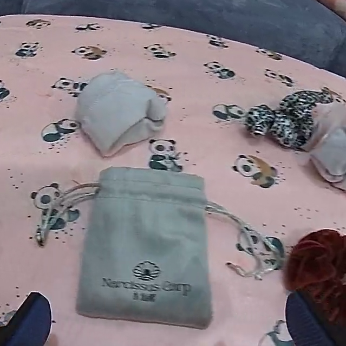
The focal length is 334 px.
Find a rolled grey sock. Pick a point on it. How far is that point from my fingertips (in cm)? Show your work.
Where the fingertips would meet: at (165, 287), depth ≈ 13.1 cm
Rolled grey sock: at (118, 113), depth ≈ 22.4 cm
Forward = object depth - fingertip depth = 22.4 - 13.1 = 9.3 cm
Right of the fingertips ≈ -3.2 cm
Down from the fingertips ≈ -9.4 cm
Straight-line distance = √(forward² + right² + down²) = √(9.3² + (-3.2)² + (-9.4)²) = 13.6 cm
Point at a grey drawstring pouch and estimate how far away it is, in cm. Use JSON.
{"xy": [145, 249], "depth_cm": 19.0}
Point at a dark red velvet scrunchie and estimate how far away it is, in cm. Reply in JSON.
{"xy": [340, 279], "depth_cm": 18.4}
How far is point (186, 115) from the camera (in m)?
0.28
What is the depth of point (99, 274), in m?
0.18
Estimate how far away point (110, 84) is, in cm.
23.0
